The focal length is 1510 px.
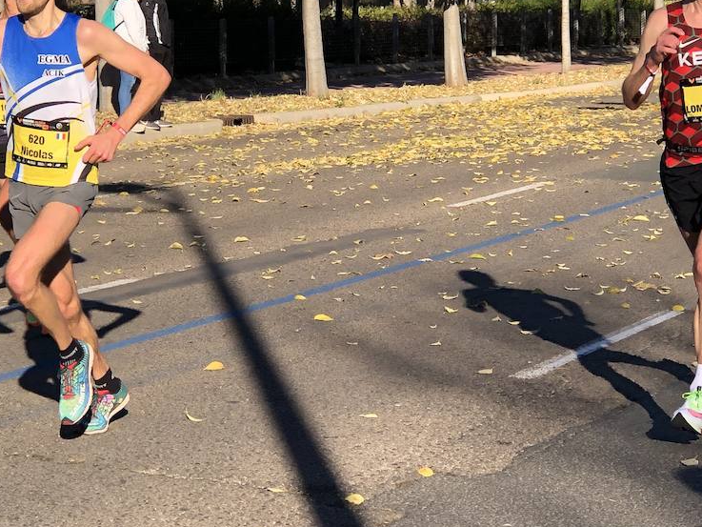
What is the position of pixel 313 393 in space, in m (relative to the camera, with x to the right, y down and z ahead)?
(-0.17, 0.60, 6.98)

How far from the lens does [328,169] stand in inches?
653

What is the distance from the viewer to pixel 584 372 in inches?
292

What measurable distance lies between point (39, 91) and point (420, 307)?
11.4 feet

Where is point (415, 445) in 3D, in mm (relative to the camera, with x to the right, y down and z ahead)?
(261, 735, 6162)

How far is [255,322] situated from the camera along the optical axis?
851 centimetres

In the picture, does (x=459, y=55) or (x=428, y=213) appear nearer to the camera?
(x=428, y=213)

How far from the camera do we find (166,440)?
20.4 ft

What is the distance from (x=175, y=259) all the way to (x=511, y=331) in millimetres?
3156

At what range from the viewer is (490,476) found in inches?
227

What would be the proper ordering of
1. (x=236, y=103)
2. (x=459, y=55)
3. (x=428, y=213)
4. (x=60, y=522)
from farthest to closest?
(x=459, y=55), (x=236, y=103), (x=428, y=213), (x=60, y=522)

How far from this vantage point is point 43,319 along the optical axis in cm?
602

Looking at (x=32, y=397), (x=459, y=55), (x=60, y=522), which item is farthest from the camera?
(x=459, y=55)

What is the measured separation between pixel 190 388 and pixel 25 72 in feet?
5.77

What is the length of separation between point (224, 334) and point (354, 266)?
2254 millimetres

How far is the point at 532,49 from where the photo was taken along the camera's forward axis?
50858 millimetres

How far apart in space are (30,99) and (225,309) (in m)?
3.00

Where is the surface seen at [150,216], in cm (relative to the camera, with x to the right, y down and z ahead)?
(-171, -40, 1277)

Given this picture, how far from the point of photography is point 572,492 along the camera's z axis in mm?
5585

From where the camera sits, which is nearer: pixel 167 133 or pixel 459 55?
pixel 167 133

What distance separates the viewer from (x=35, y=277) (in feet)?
19.5

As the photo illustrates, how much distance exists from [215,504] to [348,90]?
25.9 metres

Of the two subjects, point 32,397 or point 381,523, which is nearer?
point 381,523
